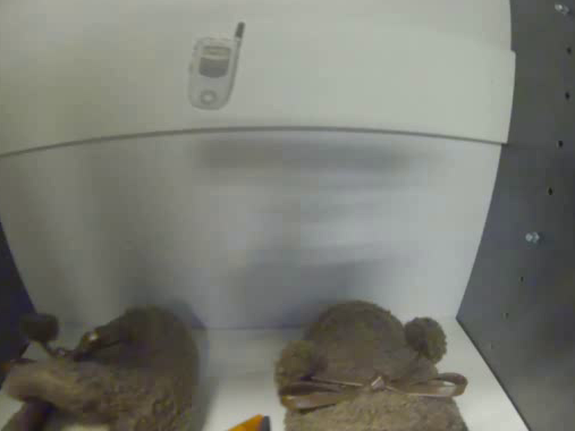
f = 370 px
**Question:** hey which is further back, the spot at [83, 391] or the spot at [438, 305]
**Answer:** the spot at [438, 305]

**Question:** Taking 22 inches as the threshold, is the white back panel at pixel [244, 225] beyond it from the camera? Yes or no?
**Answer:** no

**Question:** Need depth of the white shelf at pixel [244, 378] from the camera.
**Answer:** around 8.1 inches

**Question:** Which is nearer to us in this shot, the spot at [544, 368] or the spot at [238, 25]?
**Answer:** the spot at [544, 368]

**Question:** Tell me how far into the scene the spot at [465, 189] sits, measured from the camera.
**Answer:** around 8.8 inches

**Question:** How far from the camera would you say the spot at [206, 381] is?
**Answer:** around 8.0 inches

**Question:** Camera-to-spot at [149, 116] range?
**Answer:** around 8.0 inches

